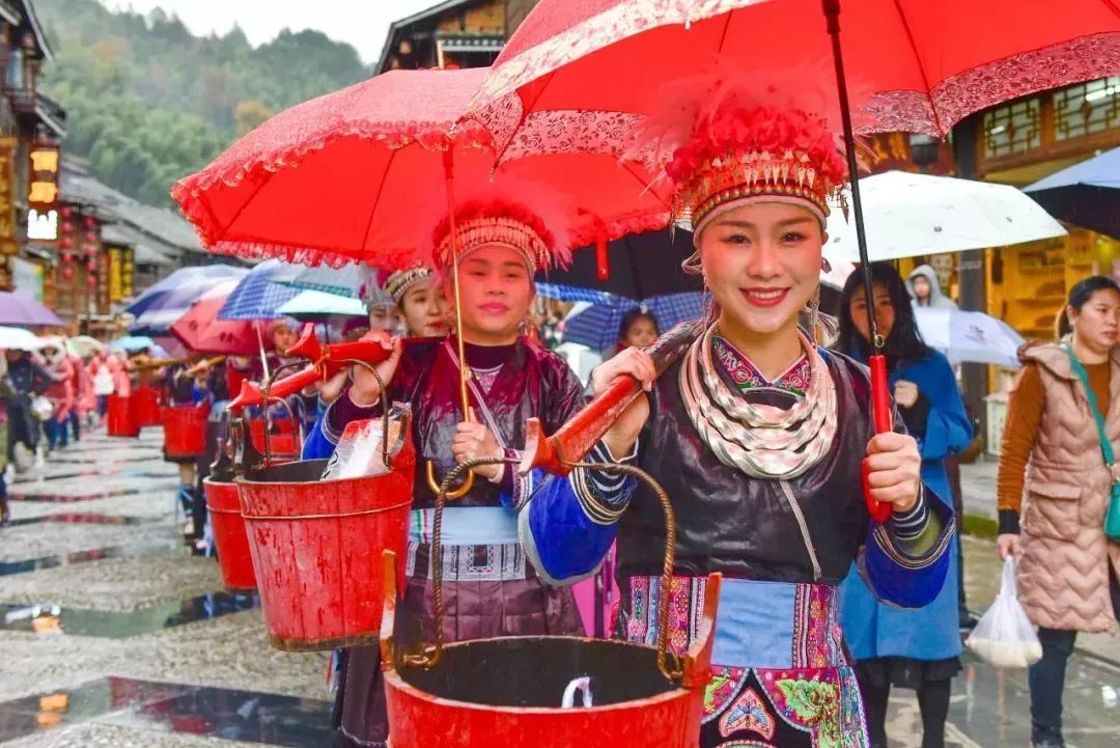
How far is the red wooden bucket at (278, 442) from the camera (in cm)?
697.3
